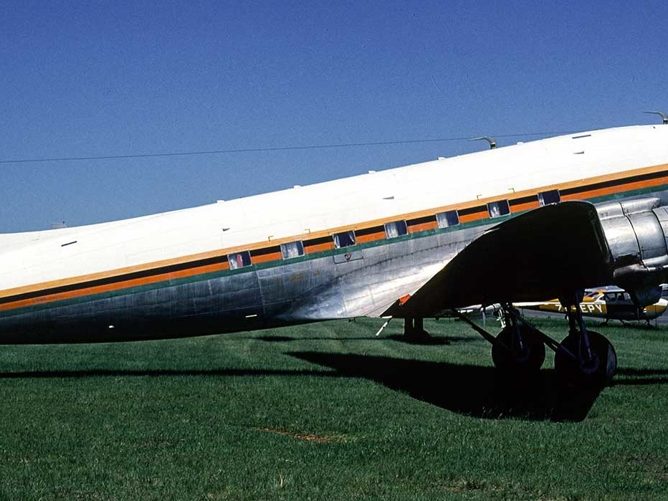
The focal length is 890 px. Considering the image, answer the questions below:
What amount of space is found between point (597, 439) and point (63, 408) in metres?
8.48

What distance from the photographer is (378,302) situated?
59.7 feet

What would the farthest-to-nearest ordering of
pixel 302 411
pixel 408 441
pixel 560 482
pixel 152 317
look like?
pixel 152 317
pixel 302 411
pixel 408 441
pixel 560 482

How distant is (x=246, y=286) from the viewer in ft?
58.7

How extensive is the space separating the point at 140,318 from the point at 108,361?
217 inches

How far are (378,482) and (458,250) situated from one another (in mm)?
9197

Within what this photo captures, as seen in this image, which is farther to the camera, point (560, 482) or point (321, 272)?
point (321, 272)

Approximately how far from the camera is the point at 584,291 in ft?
54.5

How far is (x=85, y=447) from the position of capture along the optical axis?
11.7m

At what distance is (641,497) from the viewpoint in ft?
31.4

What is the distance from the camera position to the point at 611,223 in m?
16.4

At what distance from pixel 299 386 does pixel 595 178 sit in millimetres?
7485

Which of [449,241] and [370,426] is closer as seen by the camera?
[370,426]

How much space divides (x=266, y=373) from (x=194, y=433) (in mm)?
7163

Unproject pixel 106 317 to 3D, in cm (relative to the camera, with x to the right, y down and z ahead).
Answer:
(-449, 131, 1735)

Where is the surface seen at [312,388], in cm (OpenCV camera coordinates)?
(-43, 271, 1744)

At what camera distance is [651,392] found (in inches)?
687

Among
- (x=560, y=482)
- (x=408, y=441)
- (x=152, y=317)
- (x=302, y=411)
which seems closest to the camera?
(x=560, y=482)

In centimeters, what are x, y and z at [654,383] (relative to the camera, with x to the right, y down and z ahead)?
(665, 277, 1902)

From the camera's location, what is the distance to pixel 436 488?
32.8 ft

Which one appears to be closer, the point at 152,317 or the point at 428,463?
the point at 428,463

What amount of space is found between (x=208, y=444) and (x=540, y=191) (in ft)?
32.4

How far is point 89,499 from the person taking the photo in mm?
9083
